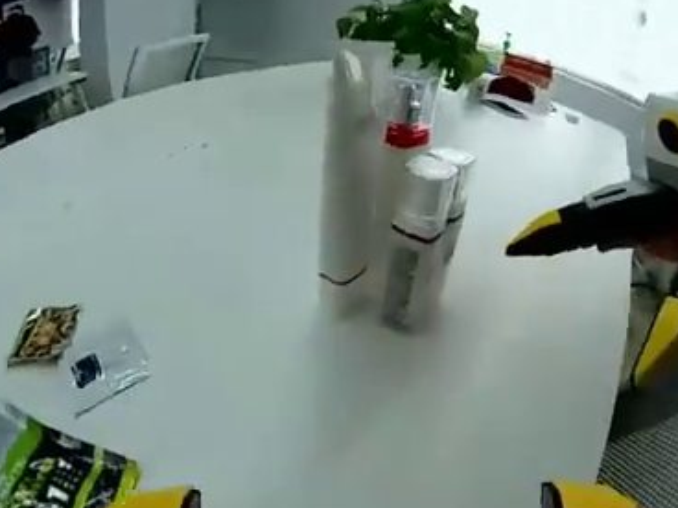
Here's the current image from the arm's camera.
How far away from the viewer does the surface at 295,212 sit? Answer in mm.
approximately 406 millimeters
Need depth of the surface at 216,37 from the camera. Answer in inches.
approximately 120.8 inches
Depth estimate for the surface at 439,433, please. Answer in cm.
approximately 20.8 centimeters
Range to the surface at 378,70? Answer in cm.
approximately 20.5 centimeters
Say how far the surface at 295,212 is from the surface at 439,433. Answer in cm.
approximately 26.9 centimeters
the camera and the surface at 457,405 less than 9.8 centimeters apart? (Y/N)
N
